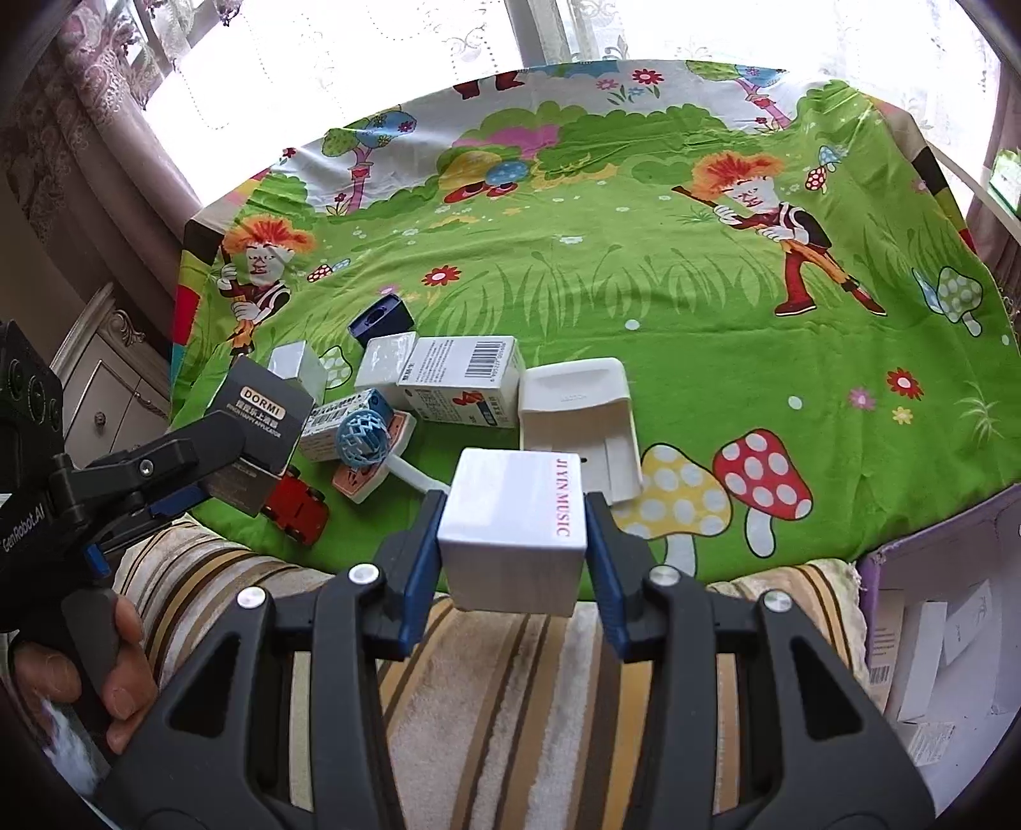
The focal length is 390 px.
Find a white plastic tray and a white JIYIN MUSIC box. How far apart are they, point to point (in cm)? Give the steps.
White plastic tray: pixel (577, 408), depth ≈ 20.9 cm
White JIYIN MUSIC box: pixel (510, 525), depth ≈ 10.2 cm
Gap across the image ≈ 4.4 cm
Depth gap = 20.9 − 10.2 = 10.7 cm
Distance = √(gap across the image² + depth gap²) = √(4.4² + 10.7²) = 11.6 cm
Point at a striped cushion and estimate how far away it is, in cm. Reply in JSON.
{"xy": [497, 701], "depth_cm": 10.1}
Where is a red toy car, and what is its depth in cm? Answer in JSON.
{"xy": [297, 508], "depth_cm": 21.2}
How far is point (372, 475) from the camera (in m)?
0.22
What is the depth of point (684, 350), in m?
0.24
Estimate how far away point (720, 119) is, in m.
0.36
